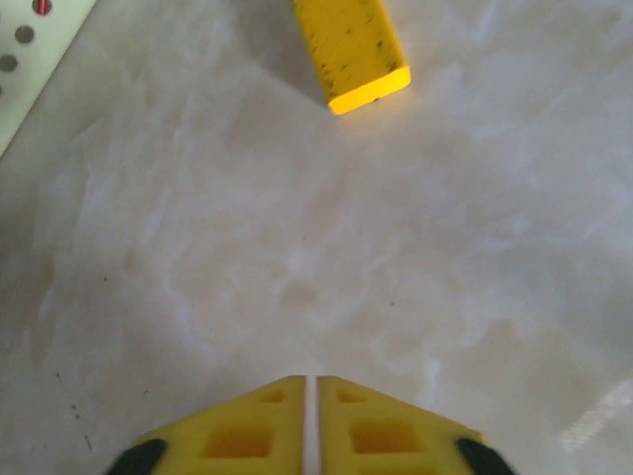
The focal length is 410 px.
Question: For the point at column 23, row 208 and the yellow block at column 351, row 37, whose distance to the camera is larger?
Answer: the point at column 23, row 208

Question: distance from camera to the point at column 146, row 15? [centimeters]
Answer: 19 centimeters

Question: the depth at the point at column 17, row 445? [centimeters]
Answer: 19 centimeters

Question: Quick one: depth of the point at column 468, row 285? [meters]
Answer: 0.14 meters

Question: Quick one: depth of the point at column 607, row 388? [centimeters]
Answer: 13 centimeters

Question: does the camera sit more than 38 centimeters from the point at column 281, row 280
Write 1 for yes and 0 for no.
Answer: 0

